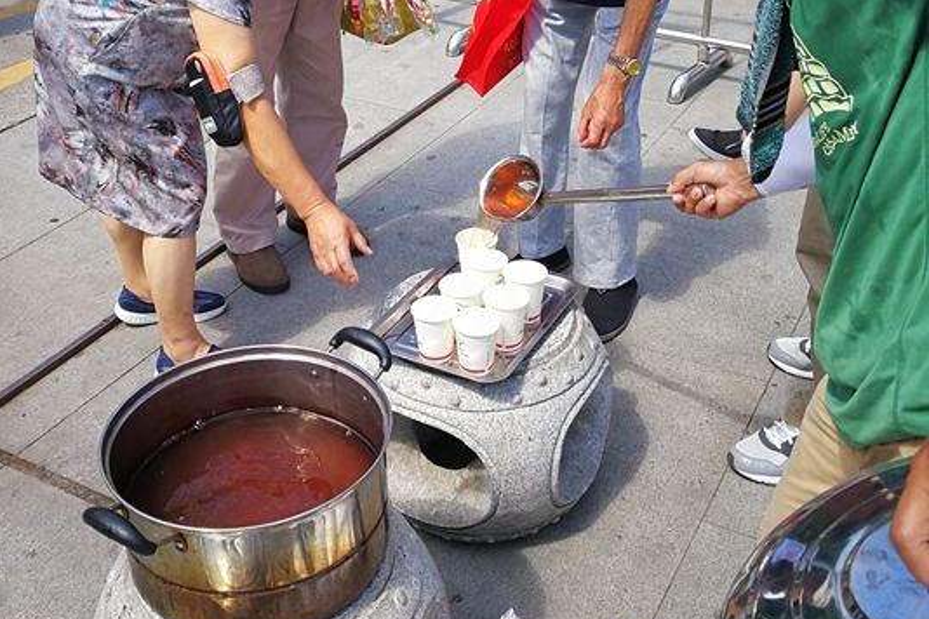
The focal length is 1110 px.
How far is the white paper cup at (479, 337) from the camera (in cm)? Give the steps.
Opposite edges: (476, 307), (476, 376)
Physical span: about 15.3 cm
Span in the image = 376 - 307 = 69 px
Depth = focal length * physical span / span in the image = 1110 * 15.3 / 69 = 246.1 cm
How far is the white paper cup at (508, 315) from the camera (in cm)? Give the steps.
Opposite edges: (494, 284), (515, 351)
Physical span: about 15.9 cm
Span in the image = sqrt((515 - 494)^2 + (351 - 284)^2) = 70 px
Depth = focal length * physical span / span in the image = 1110 * 15.9 / 70 = 252.1 cm
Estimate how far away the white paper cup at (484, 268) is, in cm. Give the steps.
Opposite edges: (460, 261), (507, 261)
Physical span: about 11.4 cm
Span in the image = 507 - 460 = 47 px
Depth = focal length * physical span / span in the image = 1110 * 11.4 / 47 = 269.2 cm
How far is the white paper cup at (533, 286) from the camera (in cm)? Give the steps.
Opposite edges: (528, 259), (528, 325)
Physical span: about 15.2 cm
Span in the image = 325 - 259 = 66 px
Depth = focal length * physical span / span in the image = 1110 * 15.2 / 66 = 255.6 cm
